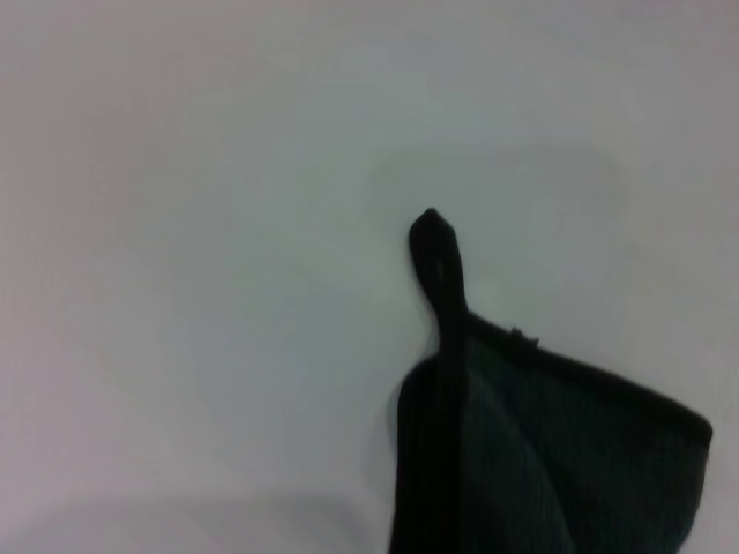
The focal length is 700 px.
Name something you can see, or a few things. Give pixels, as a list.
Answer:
- rag [543, 463]

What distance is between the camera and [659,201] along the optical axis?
280 mm

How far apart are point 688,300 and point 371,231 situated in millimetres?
117

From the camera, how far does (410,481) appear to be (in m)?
0.21

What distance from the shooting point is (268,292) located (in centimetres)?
23.7

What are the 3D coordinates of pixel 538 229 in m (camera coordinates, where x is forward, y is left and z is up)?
(0.266, -0.067, 0.019)

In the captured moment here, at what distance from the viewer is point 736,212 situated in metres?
0.28

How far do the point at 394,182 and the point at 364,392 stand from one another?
0.08 metres

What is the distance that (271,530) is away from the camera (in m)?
0.20

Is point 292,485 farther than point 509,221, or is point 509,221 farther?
point 509,221

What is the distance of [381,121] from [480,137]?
4.0cm

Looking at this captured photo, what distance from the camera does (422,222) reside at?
254mm

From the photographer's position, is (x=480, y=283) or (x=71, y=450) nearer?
(x=71, y=450)

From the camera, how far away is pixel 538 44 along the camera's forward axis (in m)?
0.32

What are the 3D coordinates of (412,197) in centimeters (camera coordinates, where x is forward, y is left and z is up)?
(26.3, -1.9, 3.1)

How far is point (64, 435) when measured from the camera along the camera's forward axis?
20.9 centimetres

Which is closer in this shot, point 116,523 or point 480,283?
point 116,523

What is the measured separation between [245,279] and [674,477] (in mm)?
150
